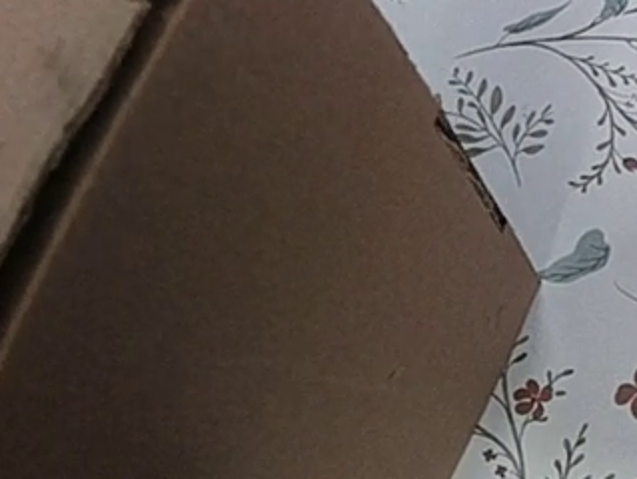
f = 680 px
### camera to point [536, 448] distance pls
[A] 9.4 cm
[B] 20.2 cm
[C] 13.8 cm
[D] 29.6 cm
B

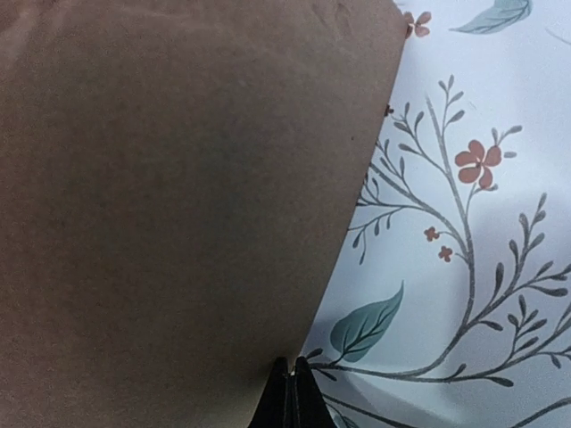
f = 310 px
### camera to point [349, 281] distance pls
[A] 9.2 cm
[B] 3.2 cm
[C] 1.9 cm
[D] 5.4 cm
A

